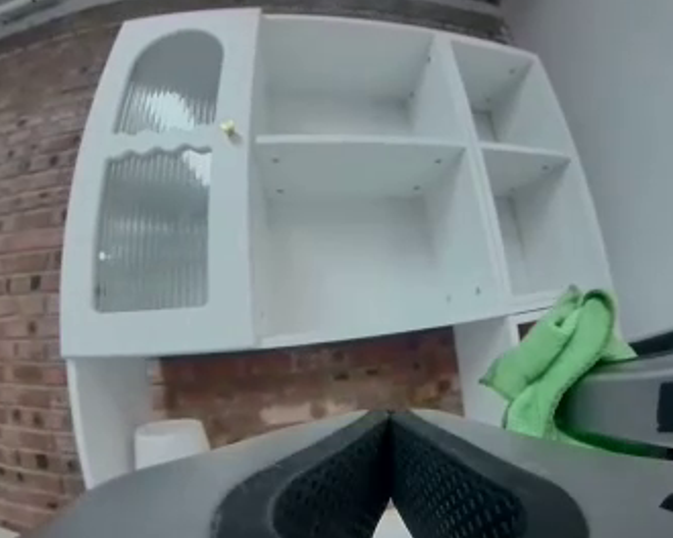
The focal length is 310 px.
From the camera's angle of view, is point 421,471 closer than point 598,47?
Yes

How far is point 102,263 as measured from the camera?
41.9 cm

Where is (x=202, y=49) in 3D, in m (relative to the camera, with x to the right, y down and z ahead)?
(-0.266, -0.413, 0.499)

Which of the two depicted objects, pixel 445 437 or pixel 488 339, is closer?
pixel 445 437

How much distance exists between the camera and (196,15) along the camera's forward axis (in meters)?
0.510

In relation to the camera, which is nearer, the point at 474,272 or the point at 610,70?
the point at 474,272

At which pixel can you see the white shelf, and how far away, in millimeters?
(331,180), 642 millimeters

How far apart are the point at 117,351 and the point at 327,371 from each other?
45.6 cm

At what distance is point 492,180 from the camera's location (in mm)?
678

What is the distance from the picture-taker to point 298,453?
0.080 meters

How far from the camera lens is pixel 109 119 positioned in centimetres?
45.2

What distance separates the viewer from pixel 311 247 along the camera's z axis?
2.341 feet

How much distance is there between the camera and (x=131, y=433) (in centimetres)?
50.5

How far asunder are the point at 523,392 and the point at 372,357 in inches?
24.62

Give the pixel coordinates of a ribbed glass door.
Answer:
(162, 198)

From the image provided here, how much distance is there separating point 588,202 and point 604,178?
412mm

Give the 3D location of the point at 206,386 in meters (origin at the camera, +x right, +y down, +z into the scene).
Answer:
(-0.308, 0.275, 0.691)

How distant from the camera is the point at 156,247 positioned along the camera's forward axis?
0.434 metres

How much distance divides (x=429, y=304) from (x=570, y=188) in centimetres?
44.0
